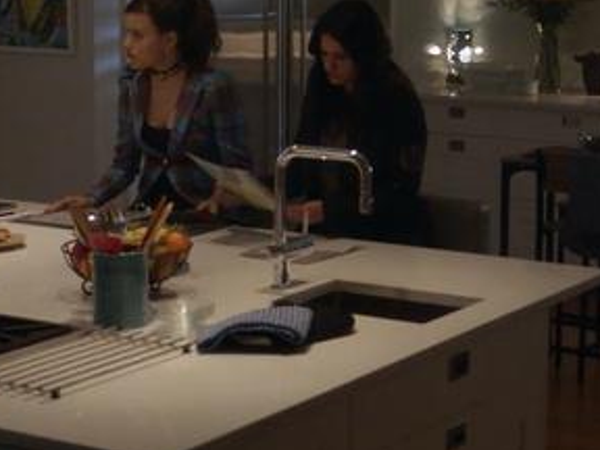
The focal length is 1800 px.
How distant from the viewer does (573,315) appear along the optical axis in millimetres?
6974

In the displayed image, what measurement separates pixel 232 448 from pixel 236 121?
173 centimetres

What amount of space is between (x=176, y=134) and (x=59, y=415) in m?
1.69

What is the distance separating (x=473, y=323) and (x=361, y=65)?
1.40 meters

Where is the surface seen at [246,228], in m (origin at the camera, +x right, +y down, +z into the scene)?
(-0.13, 0.01, 4.60)

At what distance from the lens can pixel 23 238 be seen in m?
4.46

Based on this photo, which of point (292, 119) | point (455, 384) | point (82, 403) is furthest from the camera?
point (292, 119)

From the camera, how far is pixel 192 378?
3.19 meters

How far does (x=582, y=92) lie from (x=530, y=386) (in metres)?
4.85

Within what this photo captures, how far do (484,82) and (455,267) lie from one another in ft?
14.4

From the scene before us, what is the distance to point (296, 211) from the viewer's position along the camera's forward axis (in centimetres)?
436

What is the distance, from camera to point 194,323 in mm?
3567

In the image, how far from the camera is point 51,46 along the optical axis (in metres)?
7.23

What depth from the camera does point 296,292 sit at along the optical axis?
3834 millimetres

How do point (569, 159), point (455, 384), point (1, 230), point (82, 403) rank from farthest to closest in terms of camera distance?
point (569, 159), point (1, 230), point (455, 384), point (82, 403)

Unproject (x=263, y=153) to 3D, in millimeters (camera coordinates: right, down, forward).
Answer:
(-159, -316, 7928)

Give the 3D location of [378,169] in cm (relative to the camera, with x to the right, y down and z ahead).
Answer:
(21, -15, 481)

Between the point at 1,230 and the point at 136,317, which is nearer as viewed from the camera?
the point at 136,317

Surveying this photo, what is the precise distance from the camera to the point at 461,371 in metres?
3.63

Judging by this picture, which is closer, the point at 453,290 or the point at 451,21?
the point at 453,290

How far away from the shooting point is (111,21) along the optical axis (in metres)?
7.16

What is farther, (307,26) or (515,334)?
(307,26)

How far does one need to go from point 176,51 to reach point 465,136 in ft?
12.4
